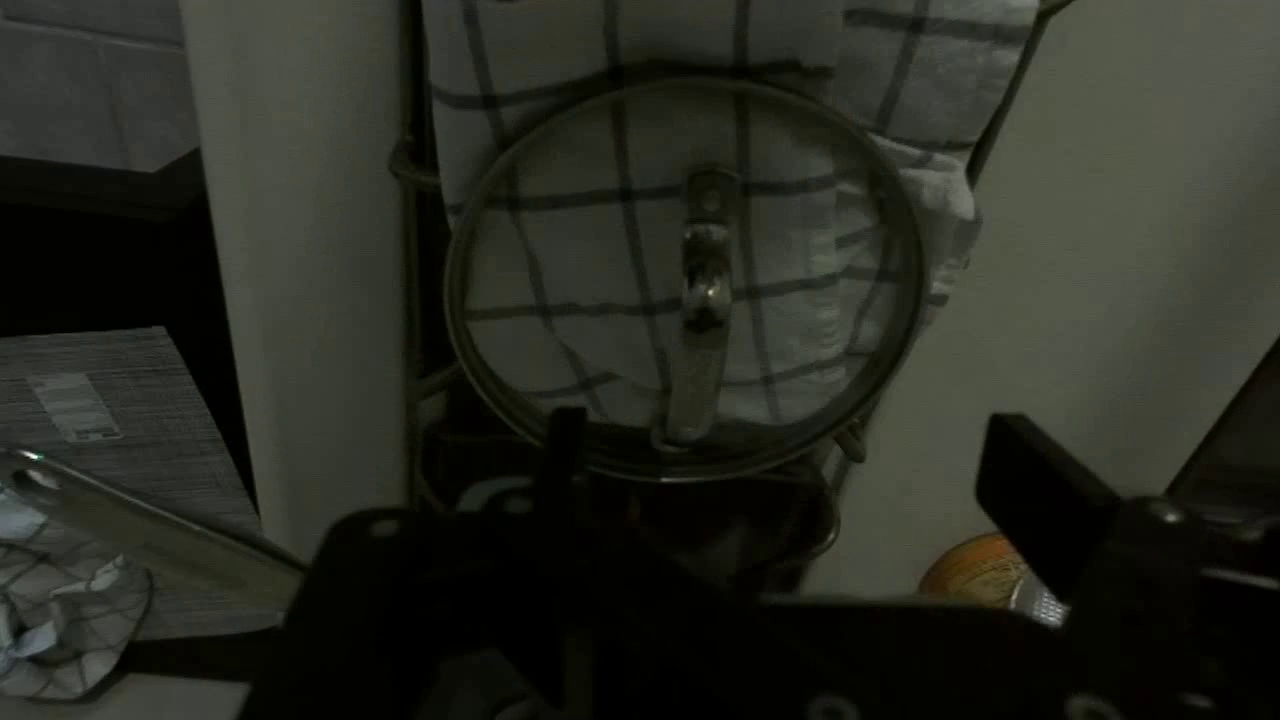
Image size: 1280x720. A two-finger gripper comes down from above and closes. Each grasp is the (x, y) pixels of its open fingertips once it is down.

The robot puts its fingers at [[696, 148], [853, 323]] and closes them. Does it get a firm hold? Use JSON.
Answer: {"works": false, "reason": "slips"}

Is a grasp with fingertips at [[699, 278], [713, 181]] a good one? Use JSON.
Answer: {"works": false, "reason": "finger_hits_object"}

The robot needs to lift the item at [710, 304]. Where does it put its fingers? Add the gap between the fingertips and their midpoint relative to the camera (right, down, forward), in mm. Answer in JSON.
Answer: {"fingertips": [[643, 297], [754, 304]], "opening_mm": 37, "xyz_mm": [18, -21, 240]}

